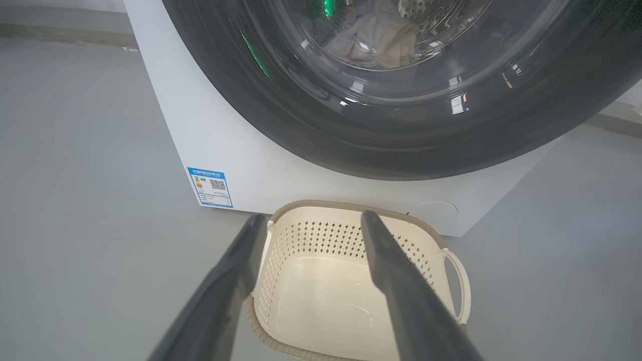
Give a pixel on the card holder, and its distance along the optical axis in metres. not in frame
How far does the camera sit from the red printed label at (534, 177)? not in the image
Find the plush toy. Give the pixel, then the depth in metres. not in the image
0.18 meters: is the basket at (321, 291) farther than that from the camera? yep
